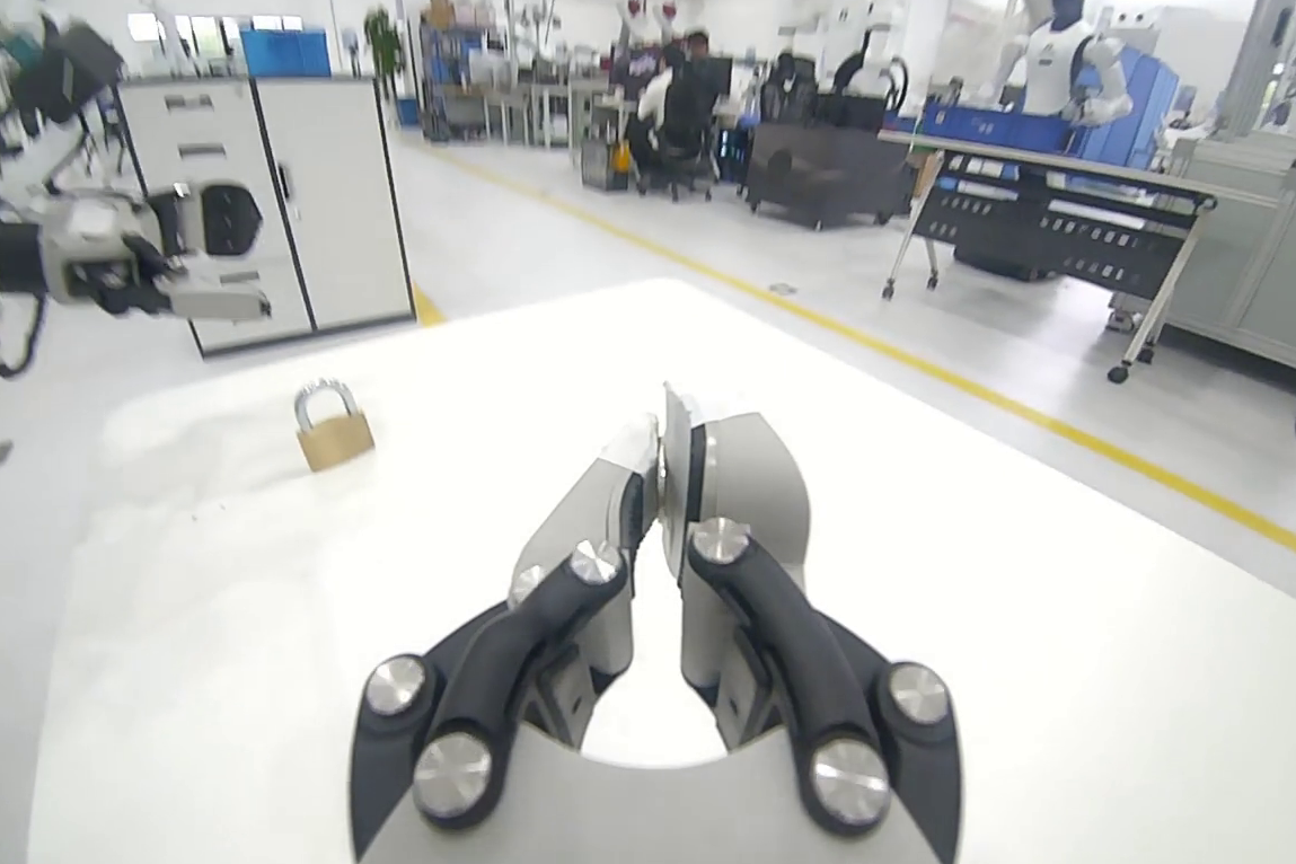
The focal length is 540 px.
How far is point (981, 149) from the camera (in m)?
2.095
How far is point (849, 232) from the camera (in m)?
3.788
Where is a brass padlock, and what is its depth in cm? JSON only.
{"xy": [329, 442], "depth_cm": 37.7}
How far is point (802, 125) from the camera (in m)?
3.656
